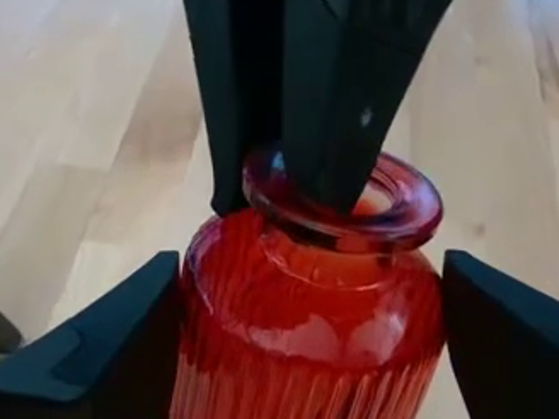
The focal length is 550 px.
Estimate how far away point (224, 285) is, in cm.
9.0
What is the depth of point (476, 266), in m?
0.098
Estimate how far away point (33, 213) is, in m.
0.315
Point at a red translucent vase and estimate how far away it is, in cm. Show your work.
Position in the image: (312, 324)
Edges: (184, 314), (441, 322)
Apparent span = √((441 − 184)² + (322 − 314)²) = 257 px
True span ≈ 4.5 cm
Distance = focal length × true span / apparent span = 550 × 4.5 / 257 = 9.6 cm
